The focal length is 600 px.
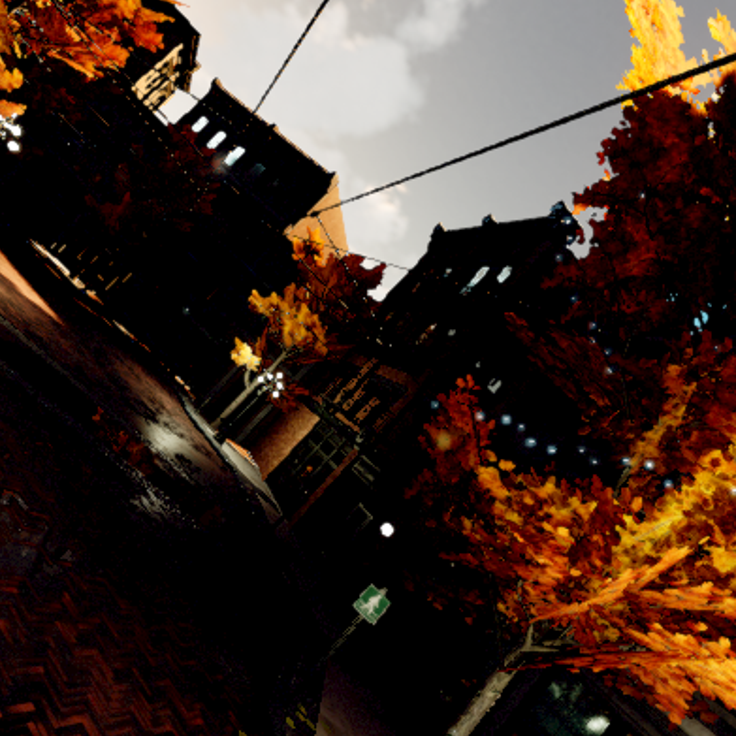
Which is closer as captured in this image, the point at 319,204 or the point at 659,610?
the point at 659,610

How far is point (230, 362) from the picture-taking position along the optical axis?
31.8m

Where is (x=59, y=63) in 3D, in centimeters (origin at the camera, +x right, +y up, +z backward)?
(-1485, 1470, -2733)

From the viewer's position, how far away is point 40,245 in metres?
32.3

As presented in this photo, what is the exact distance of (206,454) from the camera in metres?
20.8

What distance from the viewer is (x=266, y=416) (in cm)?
2998

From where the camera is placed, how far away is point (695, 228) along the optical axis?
6.96m

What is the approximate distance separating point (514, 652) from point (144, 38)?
1656 cm

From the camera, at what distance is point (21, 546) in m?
6.74

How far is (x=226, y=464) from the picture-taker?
875 inches

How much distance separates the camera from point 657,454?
6.81 meters

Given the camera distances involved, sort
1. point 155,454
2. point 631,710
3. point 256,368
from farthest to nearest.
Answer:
point 256,368
point 155,454
point 631,710

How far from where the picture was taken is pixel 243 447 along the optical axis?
97.6ft

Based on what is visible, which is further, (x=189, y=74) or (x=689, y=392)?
(x=189, y=74)

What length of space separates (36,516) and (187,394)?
22934 mm

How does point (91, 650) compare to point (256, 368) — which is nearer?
point (91, 650)

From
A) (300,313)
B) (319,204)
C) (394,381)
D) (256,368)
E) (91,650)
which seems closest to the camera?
(91,650)

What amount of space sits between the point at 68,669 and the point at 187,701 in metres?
1.72

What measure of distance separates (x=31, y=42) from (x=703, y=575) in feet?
53.7

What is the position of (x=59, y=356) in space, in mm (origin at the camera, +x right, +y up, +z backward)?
(-7996, 350, -15309)

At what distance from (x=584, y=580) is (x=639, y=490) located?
1336 mm

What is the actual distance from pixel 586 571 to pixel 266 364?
2357 centimetres

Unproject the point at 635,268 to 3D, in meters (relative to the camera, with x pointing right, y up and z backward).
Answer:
(3.27, 1.26, -7.43)
